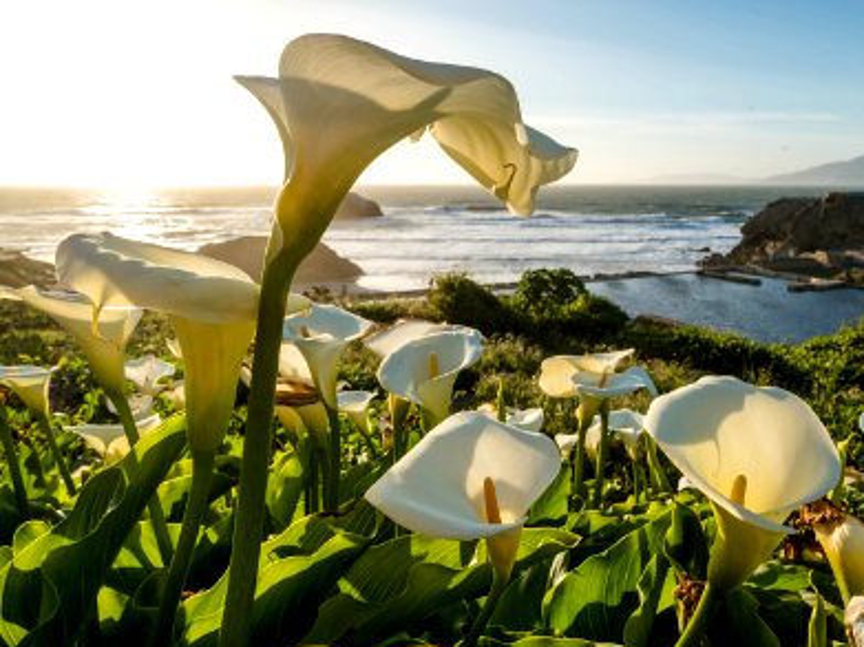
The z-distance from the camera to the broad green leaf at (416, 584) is eighty-six centimetres.
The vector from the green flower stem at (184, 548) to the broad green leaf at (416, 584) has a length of fifteen centimetres.
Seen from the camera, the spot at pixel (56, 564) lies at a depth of eighty-seven centimetres.
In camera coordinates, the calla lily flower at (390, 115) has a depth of sixty-seven centimetres.
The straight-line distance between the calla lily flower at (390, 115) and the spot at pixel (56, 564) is forty-one centimetres.
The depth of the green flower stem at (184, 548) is eighty-one centimetres.
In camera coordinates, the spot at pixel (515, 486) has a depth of eighty centimetres.
